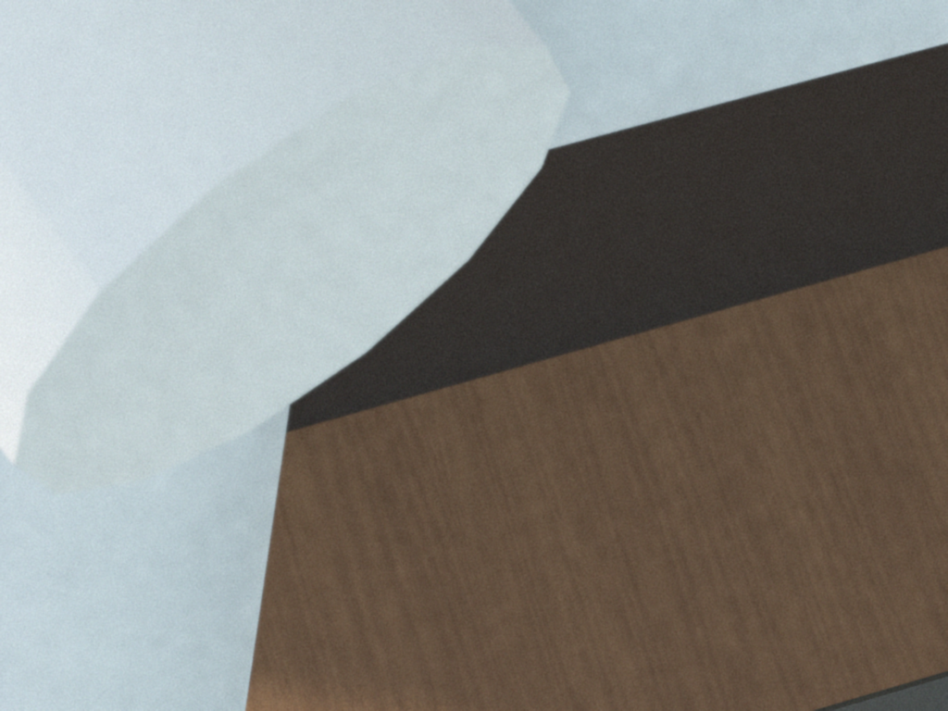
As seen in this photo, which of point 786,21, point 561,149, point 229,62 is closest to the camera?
point 229,62

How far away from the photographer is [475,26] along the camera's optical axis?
43.7 cm

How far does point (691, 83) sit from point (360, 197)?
0.287 ft

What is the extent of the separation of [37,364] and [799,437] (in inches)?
53.74

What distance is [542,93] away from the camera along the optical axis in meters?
0.46

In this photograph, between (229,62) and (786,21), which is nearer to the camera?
(229,62)

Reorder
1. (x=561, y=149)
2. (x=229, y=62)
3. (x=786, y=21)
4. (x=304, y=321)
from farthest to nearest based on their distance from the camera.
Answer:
(x=561, y=149), (x=786, y=21), (x=304, y=321), (x=229, y=62)

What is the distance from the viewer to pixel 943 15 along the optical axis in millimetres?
563

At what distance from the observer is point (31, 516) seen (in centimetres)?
53.1

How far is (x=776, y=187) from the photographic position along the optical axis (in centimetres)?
168.5

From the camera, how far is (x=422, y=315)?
5.572ft

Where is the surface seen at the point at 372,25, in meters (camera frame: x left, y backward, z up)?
(0.011, -0.428, 0.035)

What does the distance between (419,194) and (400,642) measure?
129.4cm

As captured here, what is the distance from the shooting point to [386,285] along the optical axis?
47.7 cm

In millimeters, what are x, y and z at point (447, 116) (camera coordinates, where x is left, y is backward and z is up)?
(3, -444, 26)

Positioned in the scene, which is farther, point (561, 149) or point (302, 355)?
point (561, 149)

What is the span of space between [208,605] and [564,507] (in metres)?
1.19

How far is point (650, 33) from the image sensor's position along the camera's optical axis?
50.4cm

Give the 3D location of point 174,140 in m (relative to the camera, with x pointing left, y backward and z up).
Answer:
(0.031, -0.420, 0.022)

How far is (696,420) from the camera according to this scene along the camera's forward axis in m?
1.78

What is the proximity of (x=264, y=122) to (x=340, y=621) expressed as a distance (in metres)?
1.33

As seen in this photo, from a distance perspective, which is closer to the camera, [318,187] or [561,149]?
[318,187]

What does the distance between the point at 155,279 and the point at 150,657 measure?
16.4 centimetres
